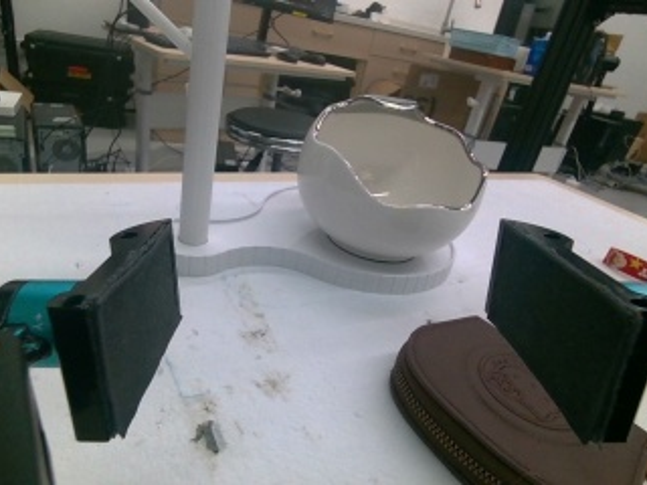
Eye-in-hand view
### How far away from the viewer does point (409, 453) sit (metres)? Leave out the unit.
0.201

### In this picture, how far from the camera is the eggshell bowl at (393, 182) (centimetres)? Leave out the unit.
38.2

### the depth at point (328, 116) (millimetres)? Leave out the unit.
332

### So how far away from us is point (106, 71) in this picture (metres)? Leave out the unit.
2.395

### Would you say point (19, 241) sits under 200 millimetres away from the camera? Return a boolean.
False

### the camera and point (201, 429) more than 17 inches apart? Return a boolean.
False

